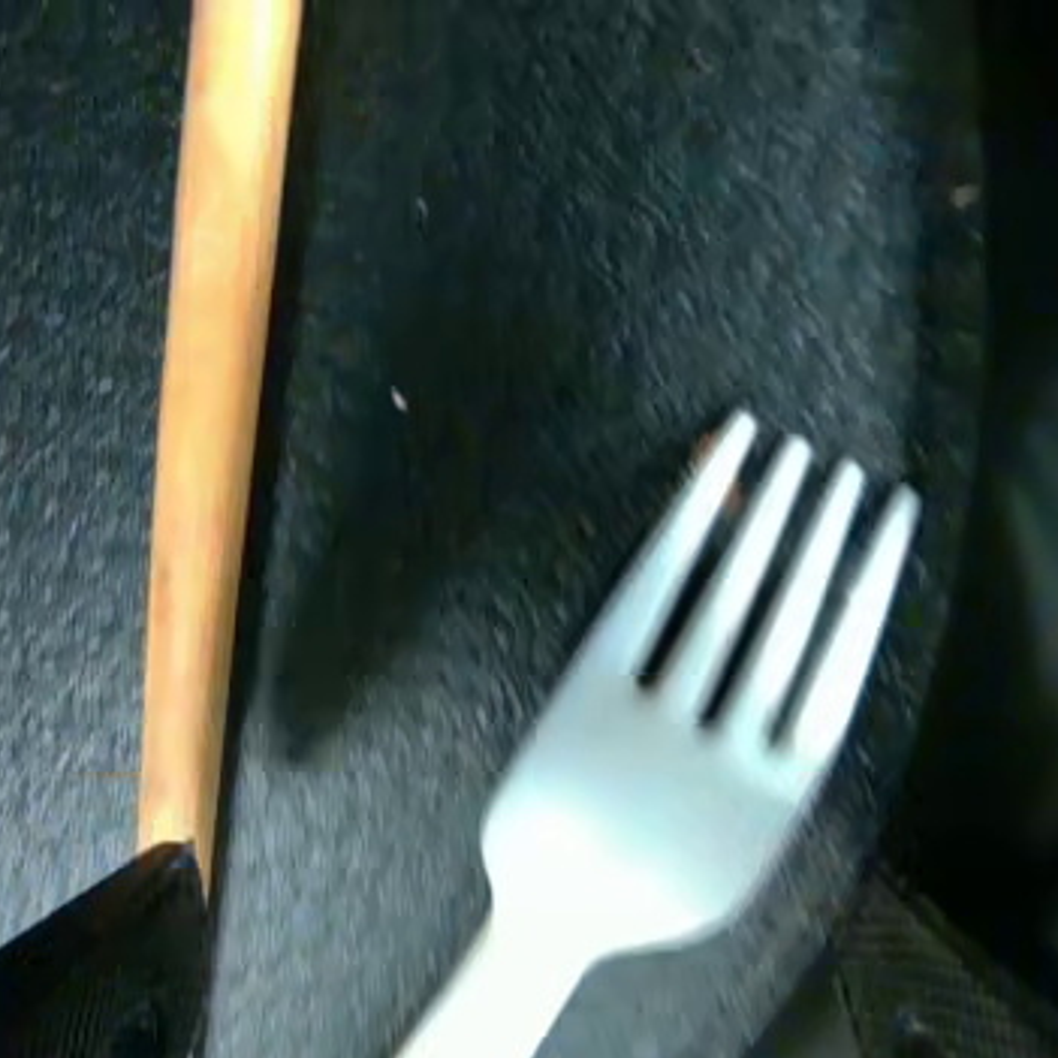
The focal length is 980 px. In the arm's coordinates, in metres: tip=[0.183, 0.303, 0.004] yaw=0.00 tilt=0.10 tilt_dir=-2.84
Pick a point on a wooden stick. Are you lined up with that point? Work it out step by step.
Wooden stick: at (215, 423)
Spot straight below the gripper: (528, 881)
Offset right in the picture ≈ -0.028 m
Offset up in the picture ≈ 0.045 m
Picture right, in the arm's axes = (cos(yaw), sin(yaw)) = (cos(0.00), sin(0.00)) = (1.000, 0.000)
Picture up, in the arm's axes = (-sin(yaw), cos(yaw)) = (0.000, 1.000)
Move = offset right * picture right + offset up * picture up = -0.028 * (1.000, 0.000) + 0.045 * (0.000, 1.000) = (-0.028, 0.045) m
Target = tip + move = (0.183, 0.303) + (-0.028, 0.045) = (0.155, 0.348) m
Distance to move = sqrt((-0.028)^2 + 0.045^2) = 0.053 m
Lined up (within 0.02 m)? 0.053 >= 0.02, so no
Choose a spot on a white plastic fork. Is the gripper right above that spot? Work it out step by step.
White plastic fork: at (700, 679)
Spot straight below the gripper: (528, 881)
Offset right in the picture ≈ 0.015 m
Offset up in the picture ≈ 0.022 m
Picture right, in the arm's axes = (cos(yaw), sin(yaw)) = (cos(0.00), sin(0.00)) = (1.000, 0.000)
Picture up, in the arm's axes = (-sin(yaw), cos(yaw)) = (0.000, 1.000)
Move = offset right * picture right + offset up * picture up = 0.015 * (1.000, 0.000) + 0.022 * (0.000, 1.000) = (0.015, 0.022) m
Target = tip + move = (0.183, 0.303) + (0.015, 0.022) = (0.198, 0.325) m
Distance to move = sqrt(0.015^2 + 0.022^2) = 0.027 m
Lined up (within 0.02 m)? 0.027 >= 0.02, so no
